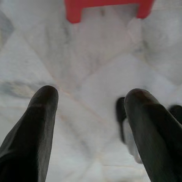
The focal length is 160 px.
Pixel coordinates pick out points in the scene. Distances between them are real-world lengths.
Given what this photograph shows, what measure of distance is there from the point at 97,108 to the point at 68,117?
0.424ft

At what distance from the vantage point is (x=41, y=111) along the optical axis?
0.070 metres

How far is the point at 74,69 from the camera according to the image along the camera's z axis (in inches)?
25.97

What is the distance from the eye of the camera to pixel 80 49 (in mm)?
658

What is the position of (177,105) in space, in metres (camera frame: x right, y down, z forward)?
(0.348, 0.061, 0.647)

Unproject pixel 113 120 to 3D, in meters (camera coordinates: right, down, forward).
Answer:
(0.091, 0.125, 0.656)

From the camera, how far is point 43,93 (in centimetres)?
9.2

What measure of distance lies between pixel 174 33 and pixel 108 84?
340 millimetres

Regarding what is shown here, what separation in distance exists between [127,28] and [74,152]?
574 mm

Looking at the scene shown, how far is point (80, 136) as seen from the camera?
0.661 m

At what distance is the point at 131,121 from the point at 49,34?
658mm

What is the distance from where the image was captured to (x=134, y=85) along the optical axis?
65.4 cm

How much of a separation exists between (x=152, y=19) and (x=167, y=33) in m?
0.086

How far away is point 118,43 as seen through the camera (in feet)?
2.149

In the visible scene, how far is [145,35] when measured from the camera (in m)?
0.655

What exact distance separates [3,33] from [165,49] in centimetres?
70.8

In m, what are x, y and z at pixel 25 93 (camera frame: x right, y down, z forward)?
(-0.293, 0.013, 0.668)

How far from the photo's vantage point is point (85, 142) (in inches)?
26.04
